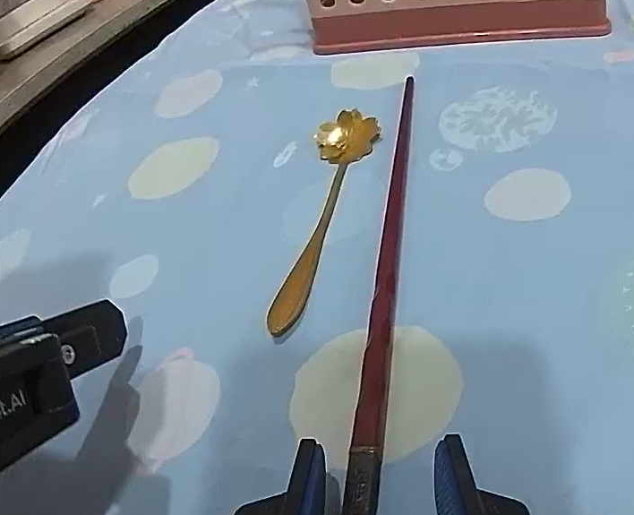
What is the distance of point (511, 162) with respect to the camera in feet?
0.653

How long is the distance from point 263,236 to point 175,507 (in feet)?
0.351

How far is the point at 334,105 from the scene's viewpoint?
10.74 inches

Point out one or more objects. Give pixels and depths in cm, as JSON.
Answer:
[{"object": "chopstick", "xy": [388, 274], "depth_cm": 17.4}, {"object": "spoon", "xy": [325, 220], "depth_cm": 20.6}]

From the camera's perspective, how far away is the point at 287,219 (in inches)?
8.41

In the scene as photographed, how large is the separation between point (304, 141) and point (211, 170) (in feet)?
0.152

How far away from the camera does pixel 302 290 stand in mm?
180

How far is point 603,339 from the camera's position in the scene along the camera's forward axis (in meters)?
0.133

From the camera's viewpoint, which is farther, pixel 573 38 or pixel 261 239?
pixel 573 38

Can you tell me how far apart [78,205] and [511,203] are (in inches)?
8.69

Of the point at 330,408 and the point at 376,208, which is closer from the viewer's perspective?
the point at 330,408

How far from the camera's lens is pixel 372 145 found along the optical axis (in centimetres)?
23.5

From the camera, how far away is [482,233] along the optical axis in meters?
0.176

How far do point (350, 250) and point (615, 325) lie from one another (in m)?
0.091

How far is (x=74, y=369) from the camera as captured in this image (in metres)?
0.145

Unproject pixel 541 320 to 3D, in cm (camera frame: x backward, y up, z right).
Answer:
(-14.4, -1.7, 6.2)

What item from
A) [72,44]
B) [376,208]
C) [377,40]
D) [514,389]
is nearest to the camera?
[514,389]

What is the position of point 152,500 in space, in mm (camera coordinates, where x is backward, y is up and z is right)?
(-139, -66, -47)
